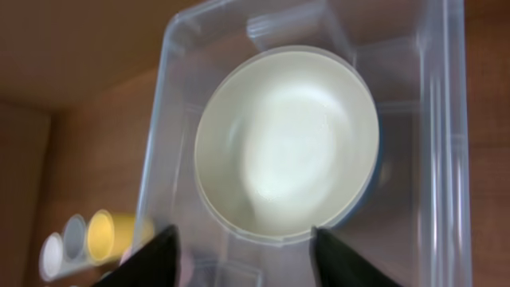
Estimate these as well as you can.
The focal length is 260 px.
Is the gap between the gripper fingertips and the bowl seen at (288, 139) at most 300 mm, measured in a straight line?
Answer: Yes
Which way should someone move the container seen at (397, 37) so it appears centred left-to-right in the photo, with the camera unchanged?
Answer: Left
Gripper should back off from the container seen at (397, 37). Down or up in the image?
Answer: Down
